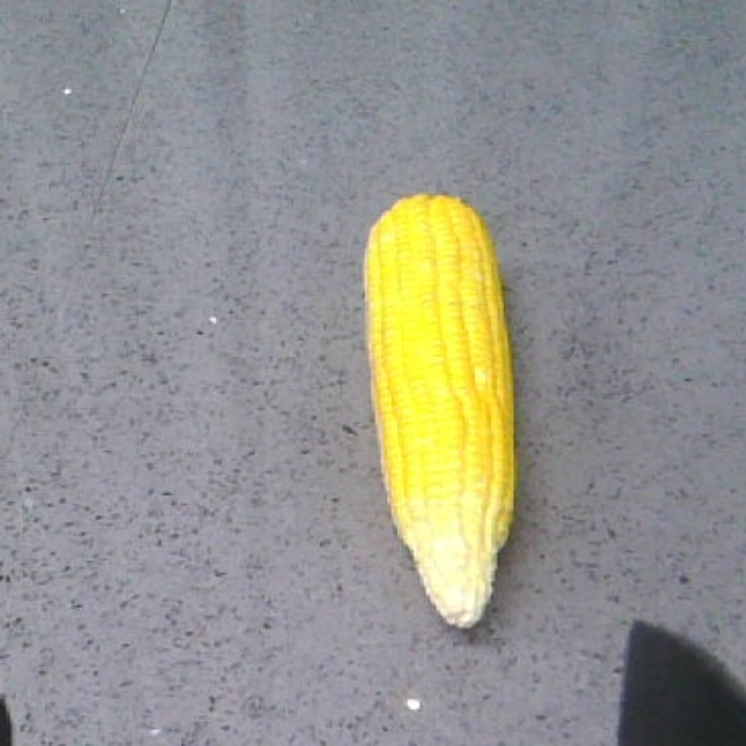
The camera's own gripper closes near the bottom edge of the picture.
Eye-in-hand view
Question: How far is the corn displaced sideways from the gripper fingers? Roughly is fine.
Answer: right by 4 cm

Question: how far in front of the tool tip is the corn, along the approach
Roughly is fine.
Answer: about 23 cm

